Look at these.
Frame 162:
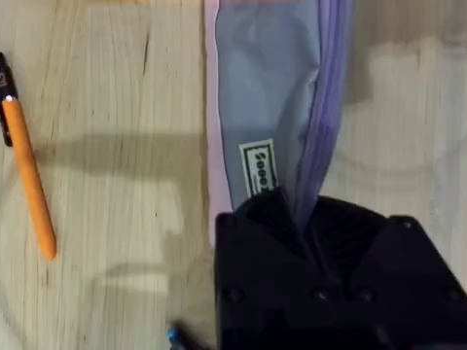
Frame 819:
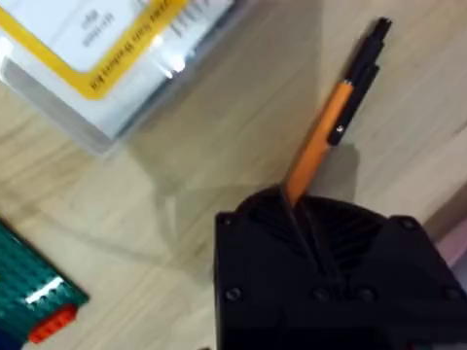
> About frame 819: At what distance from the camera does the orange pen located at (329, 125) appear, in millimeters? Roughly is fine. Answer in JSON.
{"result_mm": 196}
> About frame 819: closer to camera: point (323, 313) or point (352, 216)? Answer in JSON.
{"result": "point (323, 313)"}
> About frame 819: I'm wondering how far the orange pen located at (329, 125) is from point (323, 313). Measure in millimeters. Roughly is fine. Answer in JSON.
{"result_mm": 113}
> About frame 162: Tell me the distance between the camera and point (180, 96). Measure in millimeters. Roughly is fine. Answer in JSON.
{"result_mm": 259}
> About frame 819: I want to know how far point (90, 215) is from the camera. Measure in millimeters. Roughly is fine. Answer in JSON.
{"result_mm": 199}
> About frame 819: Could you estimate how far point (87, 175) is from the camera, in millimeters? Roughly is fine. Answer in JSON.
{"result_mm": 191}
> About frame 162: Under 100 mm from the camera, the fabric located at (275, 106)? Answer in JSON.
{"result": false}
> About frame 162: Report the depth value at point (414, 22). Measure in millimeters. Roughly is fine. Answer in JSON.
{"result_mm": 292}
